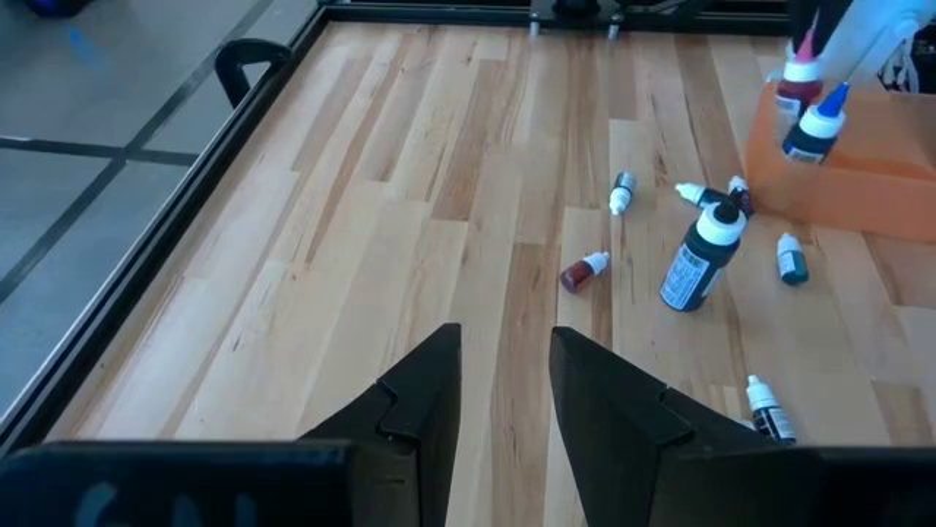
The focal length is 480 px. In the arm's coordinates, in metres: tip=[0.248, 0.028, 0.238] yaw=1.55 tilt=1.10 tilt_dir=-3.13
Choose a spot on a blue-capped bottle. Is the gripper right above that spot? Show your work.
Blue-capped bottle: at (810, 138)
Going straight down, the gripper lands: below the picture
Error right in the picture ≈ 0.254 m
Error up in the picture ≈ 0.273 m
Picture right, in the arm's axes = (cos(yaw), sin(yaw)) = (cos(1.55), sin(1.55)) = (0.021, 1.000)
Picture up, in the arm's axes = (-sin(yaw), cos(yaw)) = (-1.000, 0.021)
Move = error right × picture right + error up × picture up = 0.254 × (0.021, 1.000) + 0.273 × (-1.000, 0.021) = (-0.268, 0.260) m
Goal = tip + move = (0.248, 0.028) + (-0.268, 0.260) = (-0.020, 0.288) m
Distance to move = √((-0.268)² + 0.260²) = 0.373 m
Lined up (within 0.02 m)? 0.373 ≥ 0.02, so no
